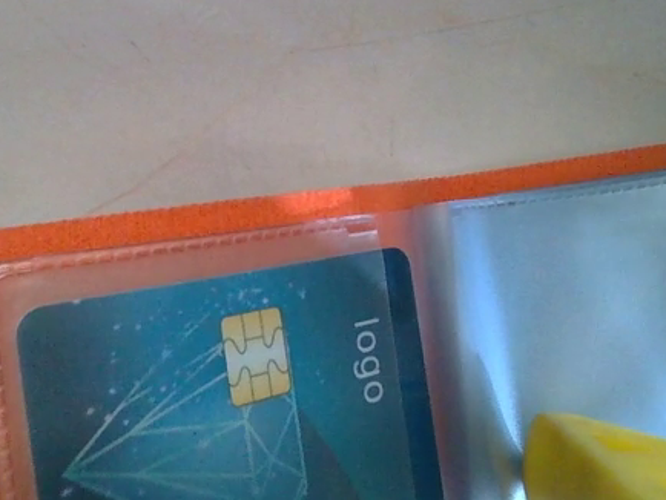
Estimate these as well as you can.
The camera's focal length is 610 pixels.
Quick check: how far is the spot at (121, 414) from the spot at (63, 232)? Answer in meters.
roughly 0.021 meters
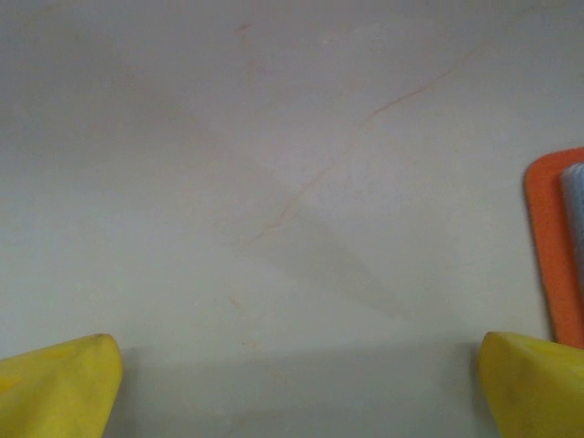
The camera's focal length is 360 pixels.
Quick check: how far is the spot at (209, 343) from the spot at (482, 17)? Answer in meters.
roughly 0.119 meters
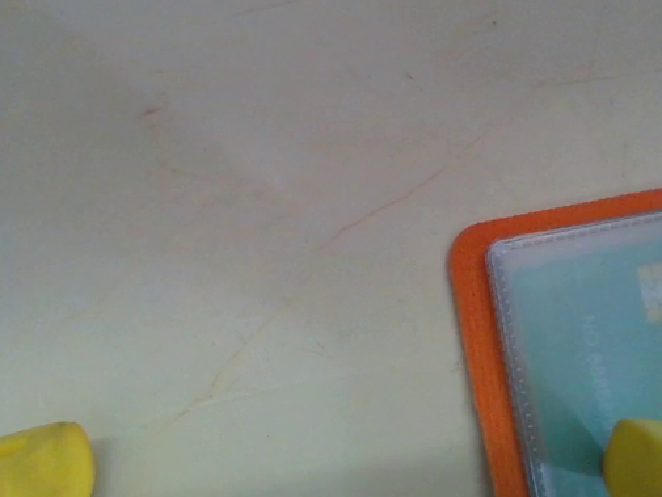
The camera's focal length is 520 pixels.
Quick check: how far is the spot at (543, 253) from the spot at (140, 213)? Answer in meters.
roughly 0.080 meters
